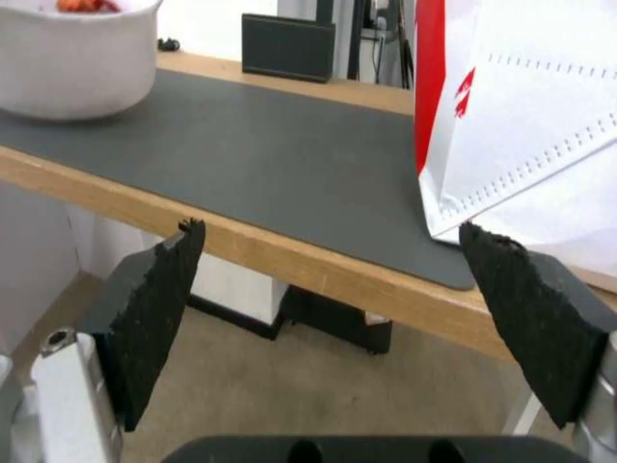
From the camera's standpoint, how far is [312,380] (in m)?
1.213

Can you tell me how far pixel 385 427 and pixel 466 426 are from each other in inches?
11.79

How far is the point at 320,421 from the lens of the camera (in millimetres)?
1099

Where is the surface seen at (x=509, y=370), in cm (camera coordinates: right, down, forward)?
(85.0, 44.1, 131.5)

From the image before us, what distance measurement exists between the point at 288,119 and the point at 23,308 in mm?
1315

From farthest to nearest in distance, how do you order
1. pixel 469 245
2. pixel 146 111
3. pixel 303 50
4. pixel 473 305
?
pixel 303 50
pixel 146 111
pixel 473 305
pixel 469 245

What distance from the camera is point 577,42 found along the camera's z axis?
0.586 ft

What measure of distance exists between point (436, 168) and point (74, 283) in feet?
5.604

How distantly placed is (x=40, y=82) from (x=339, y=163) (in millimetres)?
360

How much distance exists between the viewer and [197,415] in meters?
1.077

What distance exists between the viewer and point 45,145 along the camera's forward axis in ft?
1.127

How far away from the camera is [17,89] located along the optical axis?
368 mm

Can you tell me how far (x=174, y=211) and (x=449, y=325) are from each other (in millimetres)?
225

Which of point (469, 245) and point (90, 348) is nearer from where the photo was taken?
point (90, 348)

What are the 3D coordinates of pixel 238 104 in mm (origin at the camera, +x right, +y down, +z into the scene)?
(-118, -159, 518)

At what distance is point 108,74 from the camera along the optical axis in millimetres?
399

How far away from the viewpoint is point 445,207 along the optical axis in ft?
0.752

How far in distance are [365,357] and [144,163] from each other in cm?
115.3

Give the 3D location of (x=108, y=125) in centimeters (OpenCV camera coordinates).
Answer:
(-26.1, -10.5, 40.6)

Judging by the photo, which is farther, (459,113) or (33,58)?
(33,58)

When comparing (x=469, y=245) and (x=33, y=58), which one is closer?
(x=469, y=245)

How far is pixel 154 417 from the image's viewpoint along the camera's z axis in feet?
3.464

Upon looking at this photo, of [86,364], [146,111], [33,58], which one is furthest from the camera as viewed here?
[146,111]
